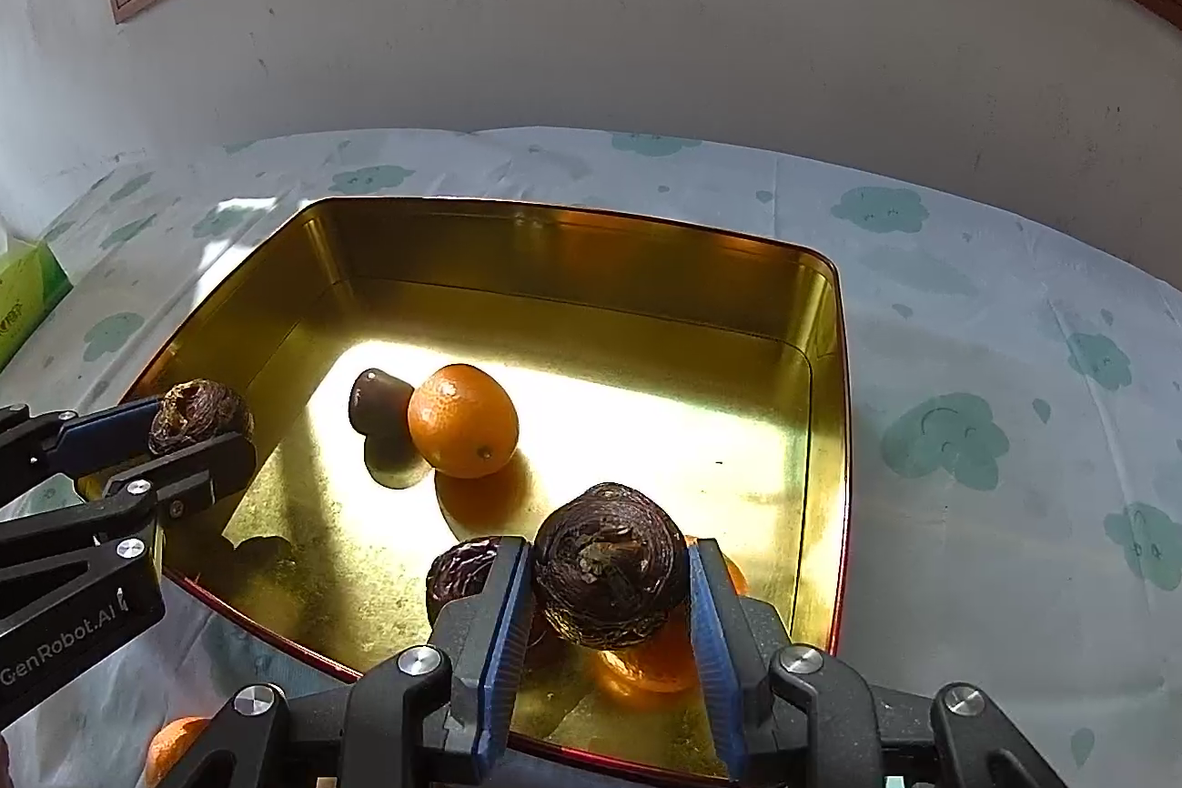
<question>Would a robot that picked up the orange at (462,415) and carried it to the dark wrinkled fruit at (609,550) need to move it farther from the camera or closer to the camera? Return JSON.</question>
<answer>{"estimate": "closer"}</answer>
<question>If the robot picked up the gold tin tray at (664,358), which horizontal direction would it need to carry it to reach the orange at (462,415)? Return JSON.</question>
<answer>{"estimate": "left"}</answer>
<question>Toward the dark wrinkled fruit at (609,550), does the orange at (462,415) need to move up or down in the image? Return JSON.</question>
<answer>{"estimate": "down"}</answer>
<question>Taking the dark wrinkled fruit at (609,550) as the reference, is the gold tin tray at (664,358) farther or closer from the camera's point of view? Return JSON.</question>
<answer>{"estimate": "farther"}</answer>
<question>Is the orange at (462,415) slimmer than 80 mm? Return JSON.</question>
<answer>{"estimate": true}</answer>
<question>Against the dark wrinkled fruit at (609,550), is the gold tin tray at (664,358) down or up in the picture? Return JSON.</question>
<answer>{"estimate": "up"}</answer>
